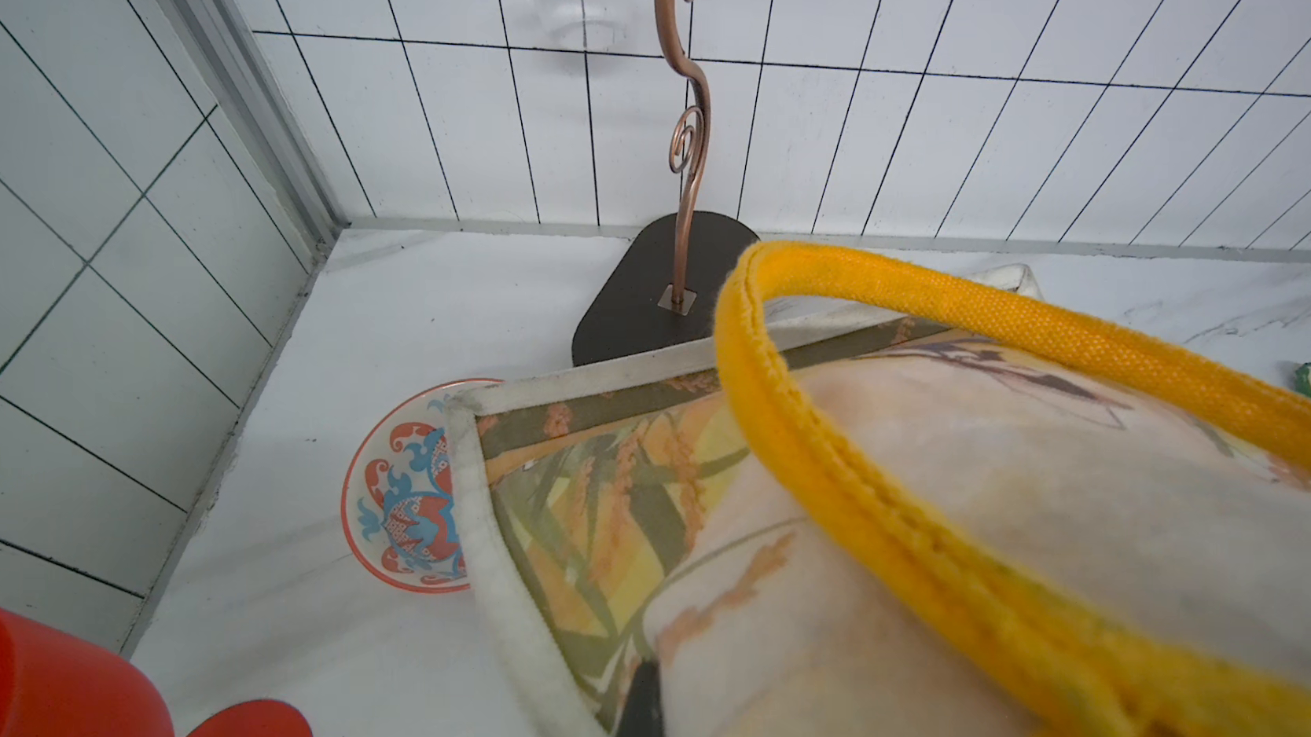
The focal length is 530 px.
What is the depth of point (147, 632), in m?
0.28
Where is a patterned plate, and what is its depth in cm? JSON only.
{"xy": [397, 485], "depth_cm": 30.1}
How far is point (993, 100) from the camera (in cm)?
42.5
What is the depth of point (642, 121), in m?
0.43
